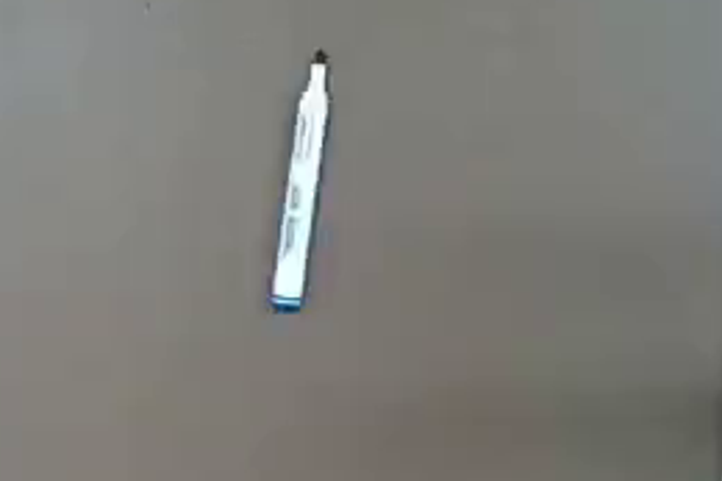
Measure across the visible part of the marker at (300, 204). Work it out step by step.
Actual size ≈ 13.6 cm
Endpoints: (285, 311), (322, 55)
Apparent size = √((322 − 285)² + (311 − 55)²) = 259 px
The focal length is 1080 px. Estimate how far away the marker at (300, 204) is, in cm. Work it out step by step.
Distance = focal length × actual size ÷ apparent size = 1080 × 13.6 ÷ 259 = 56.7 cm
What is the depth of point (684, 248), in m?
0.582
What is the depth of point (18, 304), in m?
0.596
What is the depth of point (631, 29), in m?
0.561
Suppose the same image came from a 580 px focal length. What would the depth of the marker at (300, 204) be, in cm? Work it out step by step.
Distance = focal length × actual size ÷ apparent size = 580 × 13.6 ÷ 259 = 30.5 cm
